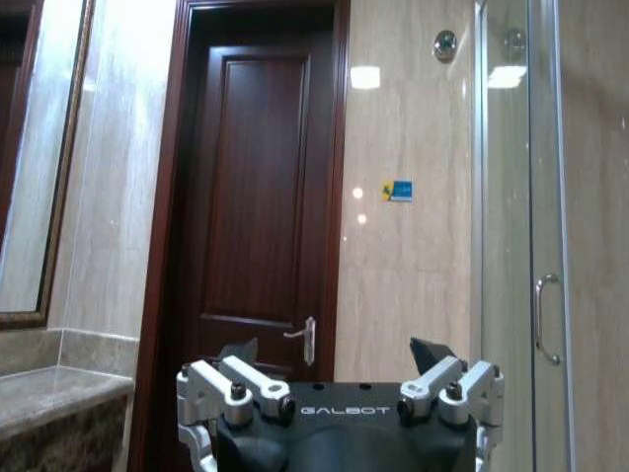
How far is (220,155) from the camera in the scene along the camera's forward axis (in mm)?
1540

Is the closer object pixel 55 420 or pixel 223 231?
pixel 55 420

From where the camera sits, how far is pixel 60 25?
65.48 inches

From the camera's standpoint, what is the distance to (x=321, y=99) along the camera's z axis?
150.5cm

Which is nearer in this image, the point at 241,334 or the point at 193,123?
the point at 241,334

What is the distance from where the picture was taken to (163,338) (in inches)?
54.67

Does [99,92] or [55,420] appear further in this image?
[99,92]

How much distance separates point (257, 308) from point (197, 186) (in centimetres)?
52.8

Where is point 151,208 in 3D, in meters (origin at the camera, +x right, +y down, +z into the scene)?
(-0.726, -0.091, 1.441)

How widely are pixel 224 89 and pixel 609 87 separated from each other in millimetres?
1624

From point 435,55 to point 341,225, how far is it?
0.677 m

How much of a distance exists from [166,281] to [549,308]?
4.509 feet

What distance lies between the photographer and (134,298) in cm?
139.4

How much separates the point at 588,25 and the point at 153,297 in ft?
6.439

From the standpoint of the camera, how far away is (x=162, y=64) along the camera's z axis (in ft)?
5.010

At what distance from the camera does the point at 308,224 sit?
142.9 centimetres

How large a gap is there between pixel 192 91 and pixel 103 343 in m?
0.936

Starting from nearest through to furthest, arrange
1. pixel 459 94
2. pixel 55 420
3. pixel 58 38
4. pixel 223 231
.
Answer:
1. pixel 55 420
2. pixel 459 94
3. pixel 223 231
4. pixel 58 38

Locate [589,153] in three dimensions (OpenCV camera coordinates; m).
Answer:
(1.039, -0.234, 1.200)

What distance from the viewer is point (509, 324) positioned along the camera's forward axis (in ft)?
3.080

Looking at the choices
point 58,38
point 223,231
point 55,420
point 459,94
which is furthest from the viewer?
point 58,38

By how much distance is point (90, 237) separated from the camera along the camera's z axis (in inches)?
57.39

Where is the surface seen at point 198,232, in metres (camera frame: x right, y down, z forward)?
(-0.534, -0.013, 1.497)
